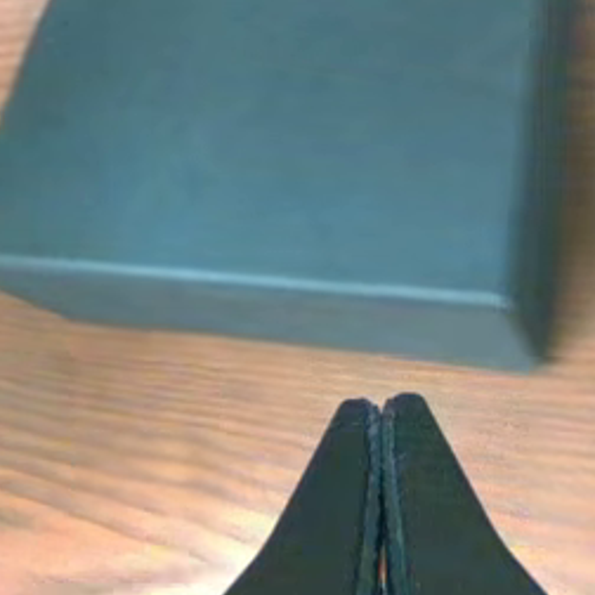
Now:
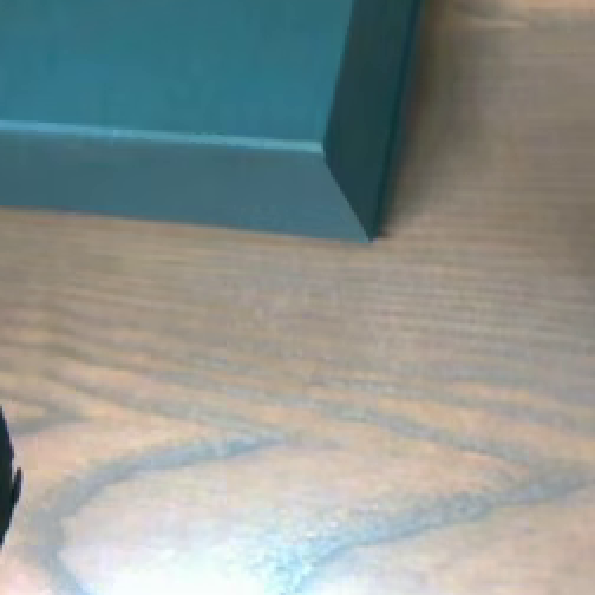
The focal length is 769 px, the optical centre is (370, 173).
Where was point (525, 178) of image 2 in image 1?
out of view
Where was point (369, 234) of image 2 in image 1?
[535, 360]
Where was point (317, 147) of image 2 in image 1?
[497, 299]
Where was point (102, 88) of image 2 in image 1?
[248, 229]
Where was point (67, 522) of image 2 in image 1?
out of view
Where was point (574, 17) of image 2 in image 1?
out of view
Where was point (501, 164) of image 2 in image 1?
out of view
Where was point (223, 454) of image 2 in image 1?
out of view
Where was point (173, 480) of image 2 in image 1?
out of view
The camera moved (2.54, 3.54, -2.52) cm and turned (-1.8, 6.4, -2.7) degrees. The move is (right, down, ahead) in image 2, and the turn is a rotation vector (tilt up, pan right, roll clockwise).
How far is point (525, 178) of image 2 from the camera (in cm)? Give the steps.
Same point in image 1: out of view, so can't triangulate
Depth: about 30.1 cm
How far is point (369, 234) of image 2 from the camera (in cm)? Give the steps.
Same point in image 1: (535, 360)
Lens distortion: small
Without the rotation = (535, 360) rotated by (1.8, -6.4, 2.7) degrees = (438, 337)
Parallax in y = 337 - 234 = 103 px
Pixels from centre = 337 - 173 = 164 px
Depth = (focal length * move down - pixels from centre * move ahead) / parallax = (769 * 3.54 - 164 * (-2.52)) / 103 = (2722.26 - (-413.28)) / 103 = 3135.54 / 103 = 30.4 cm
